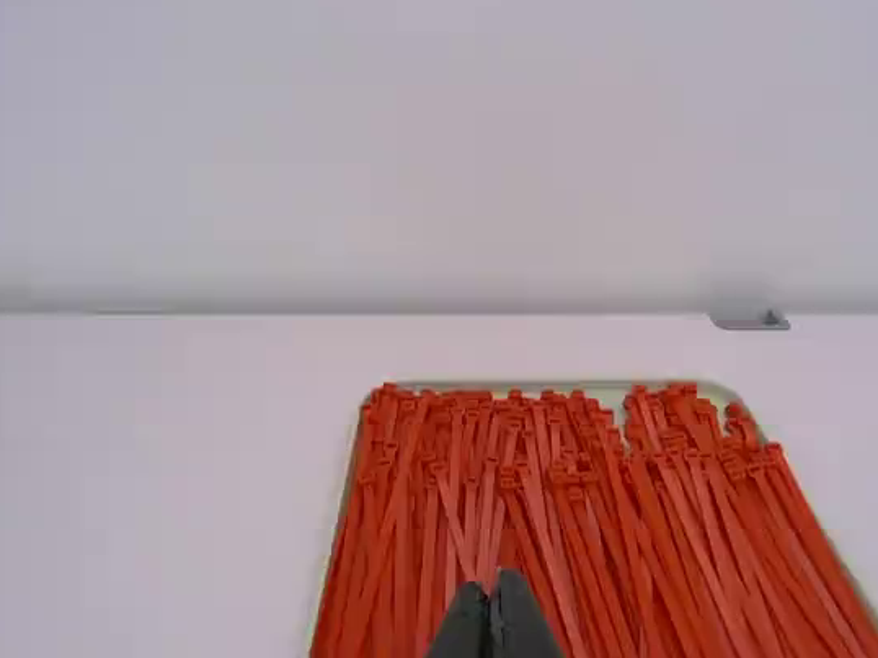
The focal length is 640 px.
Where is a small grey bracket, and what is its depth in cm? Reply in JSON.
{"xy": [771, 319], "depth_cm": 57.5}
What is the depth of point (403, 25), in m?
0.467
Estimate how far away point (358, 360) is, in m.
0.497
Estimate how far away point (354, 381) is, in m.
0.471
